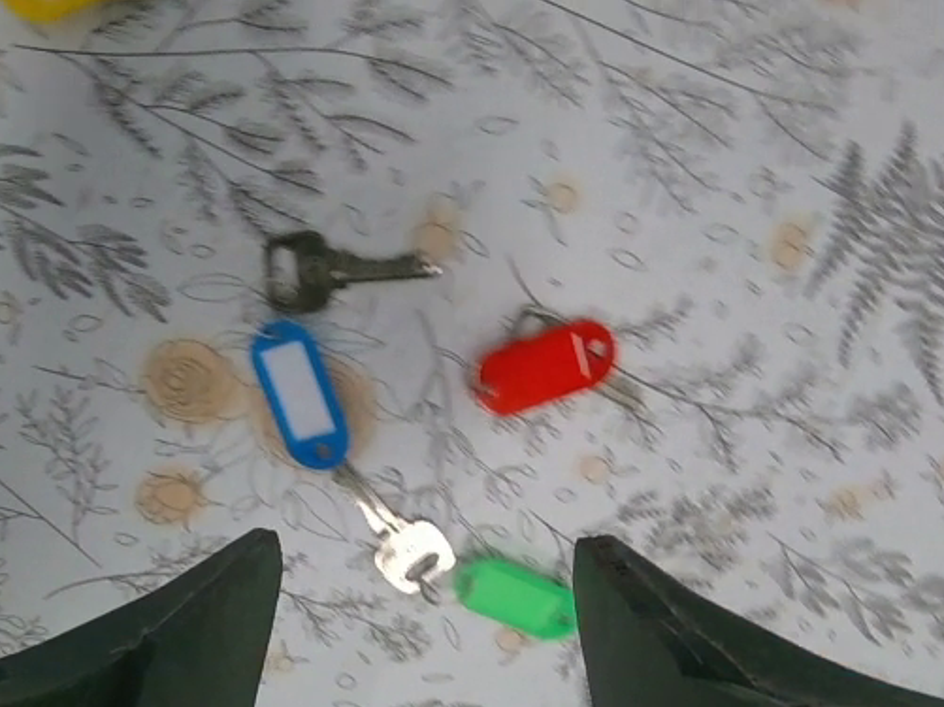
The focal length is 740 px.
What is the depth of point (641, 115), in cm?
22.2
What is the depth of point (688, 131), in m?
0.225
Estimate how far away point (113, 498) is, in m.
0.236
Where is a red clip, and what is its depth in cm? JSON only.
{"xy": [536, 370], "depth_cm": 23.2}
